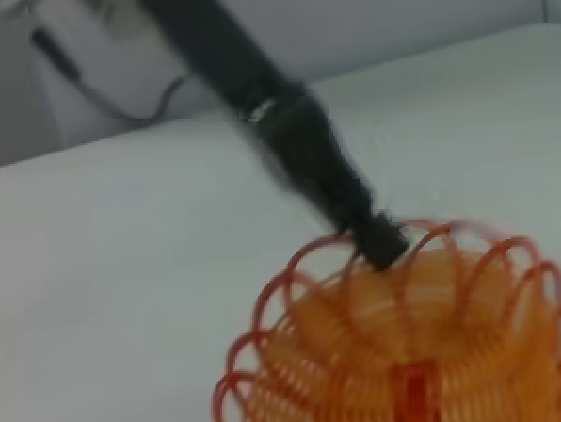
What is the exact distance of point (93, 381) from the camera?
556mm

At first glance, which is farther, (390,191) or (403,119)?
(403,119)

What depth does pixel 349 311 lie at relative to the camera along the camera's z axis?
1.500 ft

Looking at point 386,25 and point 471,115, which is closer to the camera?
point 471,115

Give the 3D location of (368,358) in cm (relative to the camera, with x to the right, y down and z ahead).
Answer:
(3.4, 5.9, 44.8)

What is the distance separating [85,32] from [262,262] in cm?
28.8

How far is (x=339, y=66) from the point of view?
89.2 centimetres

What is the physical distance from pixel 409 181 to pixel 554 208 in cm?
10.2

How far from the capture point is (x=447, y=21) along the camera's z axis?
2.950ft

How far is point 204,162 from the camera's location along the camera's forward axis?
30.77 inches

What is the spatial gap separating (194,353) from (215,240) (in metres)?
0.12

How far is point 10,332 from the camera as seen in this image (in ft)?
2.03

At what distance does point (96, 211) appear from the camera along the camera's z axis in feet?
2.43

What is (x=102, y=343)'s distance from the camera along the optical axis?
586 millimetres

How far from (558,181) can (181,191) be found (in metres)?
0.24

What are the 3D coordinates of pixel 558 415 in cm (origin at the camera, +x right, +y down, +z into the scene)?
(10.0, 7.3, 40.0)

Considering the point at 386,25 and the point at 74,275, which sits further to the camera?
the point at 386,25

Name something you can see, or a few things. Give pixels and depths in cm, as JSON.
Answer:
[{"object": "basket", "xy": [403, 407], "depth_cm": 43.1}]
